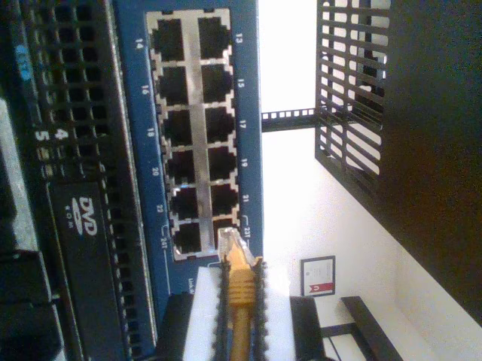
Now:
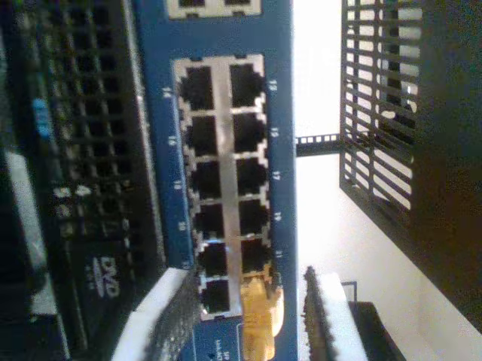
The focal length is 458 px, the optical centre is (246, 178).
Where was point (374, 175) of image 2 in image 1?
[347, 144]
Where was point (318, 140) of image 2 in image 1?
[296, 114]
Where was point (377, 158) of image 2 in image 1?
[350, 127]
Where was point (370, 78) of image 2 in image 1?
[344, 50]
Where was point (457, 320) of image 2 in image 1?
[430, 291]
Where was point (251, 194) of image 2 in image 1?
[219, 142]
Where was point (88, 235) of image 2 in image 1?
[67, 177]
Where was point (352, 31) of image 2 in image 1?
[327, 4]
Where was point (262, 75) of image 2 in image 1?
[229, 28]
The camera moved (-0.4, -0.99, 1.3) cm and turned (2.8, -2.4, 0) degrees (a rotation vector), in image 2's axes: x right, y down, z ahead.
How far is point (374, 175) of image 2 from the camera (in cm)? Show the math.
Match in image 1: (347, 144)
Lens distortion: small
Without the rotation = (347, 144) rotated by (-2.8, 2.4, 0) degrees = (367, 166)
Parallax in y = 166 - 175 = -9 px, too small to triangulate
Depth ~ 52.4 cm
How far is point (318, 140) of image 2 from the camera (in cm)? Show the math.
Match in image 1: (296, 114)
Lens distortion: small
Without the rotation = (296, 114) rotated by (-2.8, 2.4, 0) degrees = (315, 136)
Parallax in y = 136 - 140 = -4 px, too small to triangulate
Depth ~ 101.1 cm
